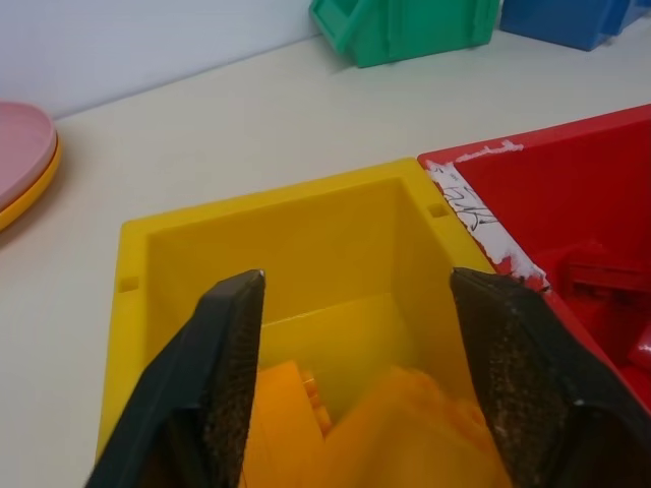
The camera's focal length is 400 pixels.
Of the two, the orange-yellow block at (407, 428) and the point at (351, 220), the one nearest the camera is the orange-yellow block at (407, 428).
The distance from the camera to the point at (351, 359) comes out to 184 mm.
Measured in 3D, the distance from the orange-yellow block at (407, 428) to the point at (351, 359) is 59 mm.
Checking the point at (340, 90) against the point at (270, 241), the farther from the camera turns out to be the point at (340, 90).
